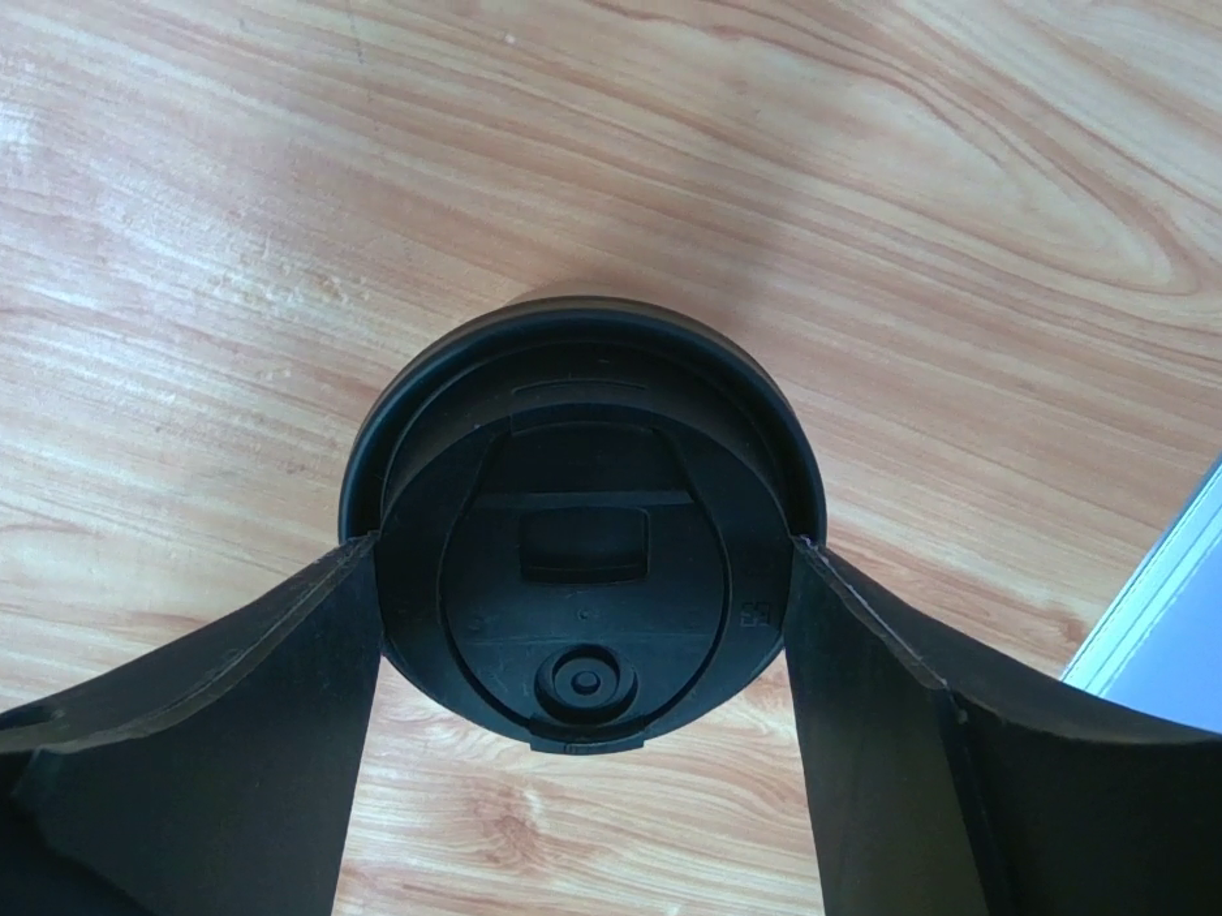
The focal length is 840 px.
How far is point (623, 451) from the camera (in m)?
0.133
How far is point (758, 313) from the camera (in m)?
0.232
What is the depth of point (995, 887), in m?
0.068
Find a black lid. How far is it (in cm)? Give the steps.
Location: (585, 477)
Edge pixels: (383, 614), (795, 420)
Size in pixels = sqrt((795 - 383)**2 + (614 - 420)**2) = 455 px
Real size ~ 7.9 cm
Depth = focal length * real size / size in pixels = 840 * 7.9 / 455 = 14.6 cm
